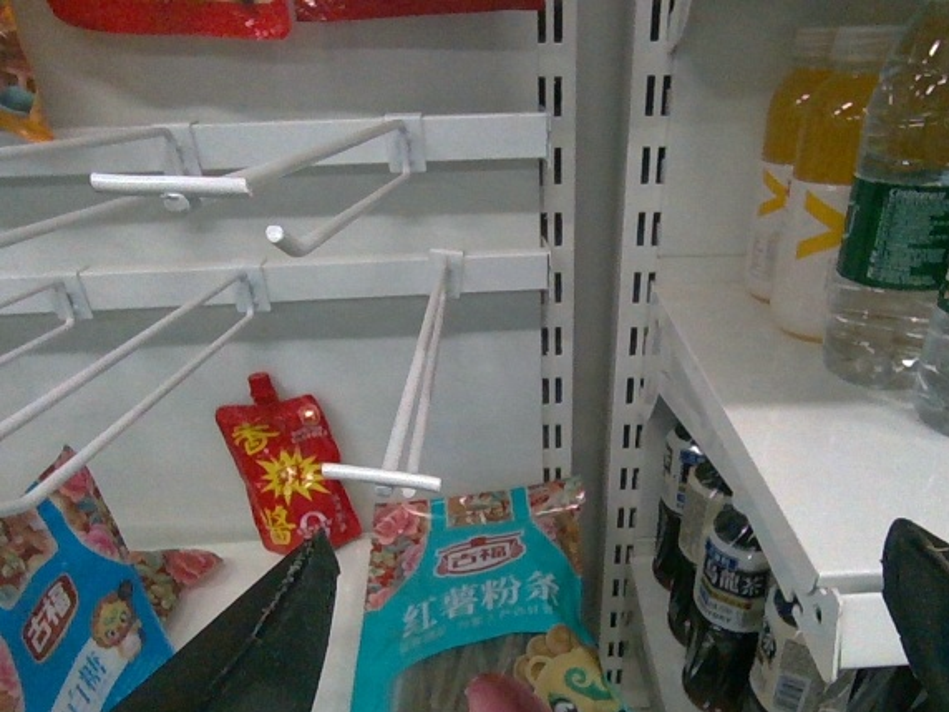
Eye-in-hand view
The teal snack bag located at (490, 664) is located 387 millimetres from the end effector's fingertips.
